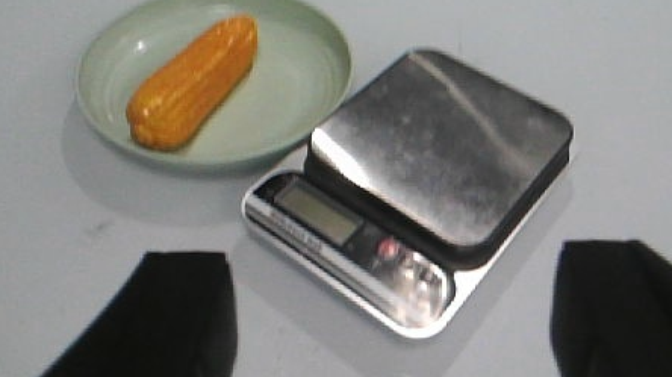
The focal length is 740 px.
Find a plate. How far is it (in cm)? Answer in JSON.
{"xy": [298, 81], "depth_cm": 56.7}
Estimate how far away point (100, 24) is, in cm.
61.7
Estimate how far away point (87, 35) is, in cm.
60.6
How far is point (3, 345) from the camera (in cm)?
40.2
